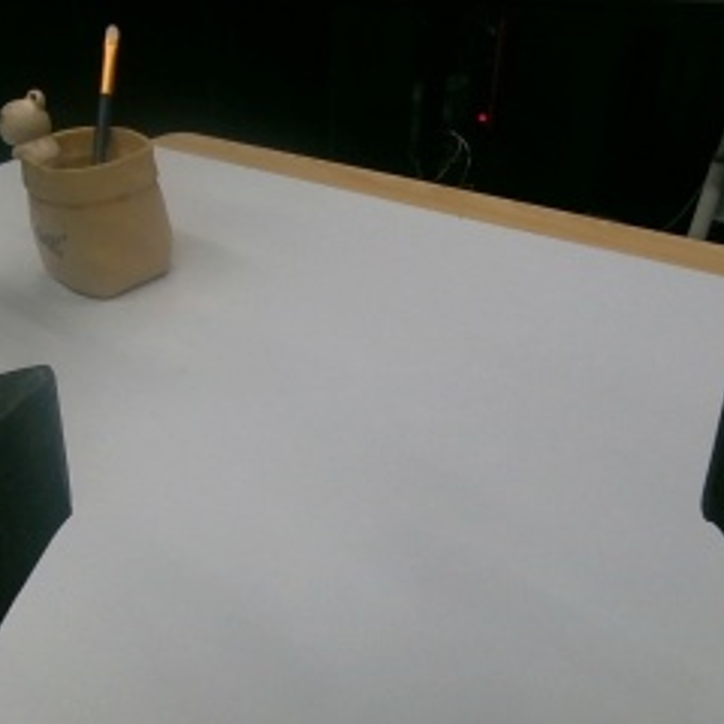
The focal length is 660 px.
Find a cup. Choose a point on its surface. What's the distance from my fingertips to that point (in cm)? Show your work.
Where the fingertips would meet: at (375, 412), depth: about 11.2 cm
Cup: at (98, 203), depth: about 34.2 cm
Ahead = object depth - fingertip depth = 34.2 - 11.2 = 23.0 cm
Right of the fingertips: about -12.7 cm
Down from the fingertips: about -9.2 cm
Straight-line distance = sqrt(ahead^2 + right^2 + down^2) = sqrt(23.0^2 + (-12.7)^2 + (-9.2)^2) = 27.8 cm
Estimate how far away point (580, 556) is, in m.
0.216
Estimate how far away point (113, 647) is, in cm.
19.5
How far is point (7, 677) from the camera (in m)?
0.188
